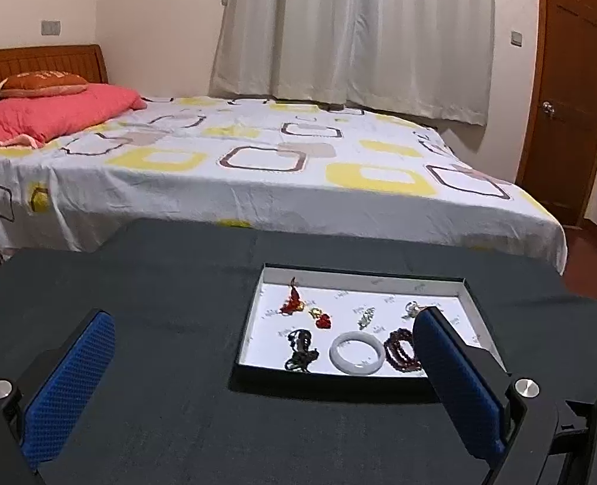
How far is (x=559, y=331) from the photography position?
0.480 metres

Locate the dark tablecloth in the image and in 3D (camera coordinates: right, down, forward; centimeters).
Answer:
[205, 478], at (-7.8, 21.9, 27.5)

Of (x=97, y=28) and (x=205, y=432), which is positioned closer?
(x=205, y=432)

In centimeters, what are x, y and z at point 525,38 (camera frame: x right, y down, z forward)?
(151.7, -126.1, 174.0)

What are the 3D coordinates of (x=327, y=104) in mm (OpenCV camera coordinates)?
(178, -791, 1986)

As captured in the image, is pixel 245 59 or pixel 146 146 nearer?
pixel 146 146

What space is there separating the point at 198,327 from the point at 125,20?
2282 millimetres

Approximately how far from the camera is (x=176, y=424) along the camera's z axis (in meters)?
0.323

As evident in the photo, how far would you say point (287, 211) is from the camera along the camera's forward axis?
78.0 cm

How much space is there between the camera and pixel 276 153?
3.363 ft

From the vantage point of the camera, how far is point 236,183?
0.781 m

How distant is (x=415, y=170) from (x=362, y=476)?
2.733 ft

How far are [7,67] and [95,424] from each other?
1741 millimetres

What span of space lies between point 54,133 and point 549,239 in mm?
1583

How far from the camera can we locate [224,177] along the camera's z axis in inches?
31.19

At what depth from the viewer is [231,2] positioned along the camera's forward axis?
1747 millimetres

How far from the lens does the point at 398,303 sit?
0.540m

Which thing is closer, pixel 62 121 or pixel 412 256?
pixel 412 256
